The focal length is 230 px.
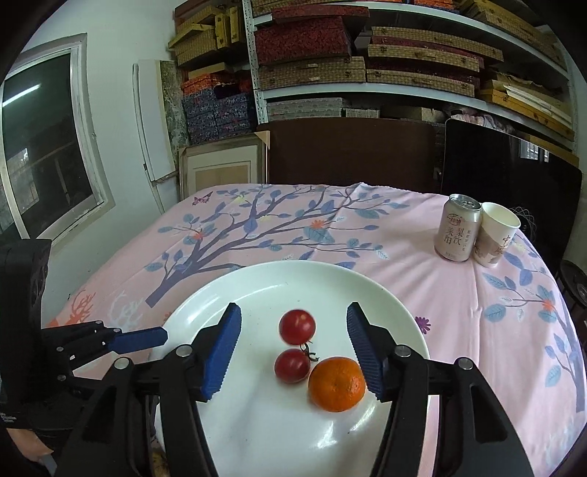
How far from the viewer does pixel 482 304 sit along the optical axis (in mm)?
209

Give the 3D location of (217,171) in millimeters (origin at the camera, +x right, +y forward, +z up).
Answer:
(-448, 1201, 458)

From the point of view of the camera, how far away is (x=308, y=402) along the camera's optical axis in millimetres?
161

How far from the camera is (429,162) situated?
2.806ft

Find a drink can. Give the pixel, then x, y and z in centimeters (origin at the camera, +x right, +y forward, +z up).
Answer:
(457, 232), at (23.1, 26.0, 2.5)

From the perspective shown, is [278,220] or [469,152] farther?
[469,152]

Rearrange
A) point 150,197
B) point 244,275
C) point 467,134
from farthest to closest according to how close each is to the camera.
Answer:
point 150,197 > point 467,134 > point 244,275

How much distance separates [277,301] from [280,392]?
0.356 feet

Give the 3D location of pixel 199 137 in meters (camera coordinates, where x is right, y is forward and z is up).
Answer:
(-0.652, 1.306, 0.766)

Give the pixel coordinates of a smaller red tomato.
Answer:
(292, 366)

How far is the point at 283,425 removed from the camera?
14.6cm

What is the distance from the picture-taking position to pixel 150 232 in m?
0.450

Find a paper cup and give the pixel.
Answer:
(495, 239)

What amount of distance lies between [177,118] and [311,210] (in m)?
1.381

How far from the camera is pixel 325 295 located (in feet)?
0.821

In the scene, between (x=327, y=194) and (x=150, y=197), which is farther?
(x=150, y=197)

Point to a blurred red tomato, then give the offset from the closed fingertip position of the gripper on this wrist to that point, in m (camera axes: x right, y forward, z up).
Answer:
[296,327], offset (0.000, 0.037, -0.022)

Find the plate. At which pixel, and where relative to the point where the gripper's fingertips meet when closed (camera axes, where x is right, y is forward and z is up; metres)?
(256, 422), offset (-0.033, 0.019, -0.109)

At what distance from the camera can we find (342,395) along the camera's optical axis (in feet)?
0.442

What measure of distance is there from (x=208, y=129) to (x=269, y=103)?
0.484m

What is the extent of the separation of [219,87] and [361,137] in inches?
38.36

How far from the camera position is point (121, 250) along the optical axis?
40.1 centimetres

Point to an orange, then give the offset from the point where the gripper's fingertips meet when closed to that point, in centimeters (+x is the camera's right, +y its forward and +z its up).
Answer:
(336, 384), offset (2.9, 1.0, -5.9)
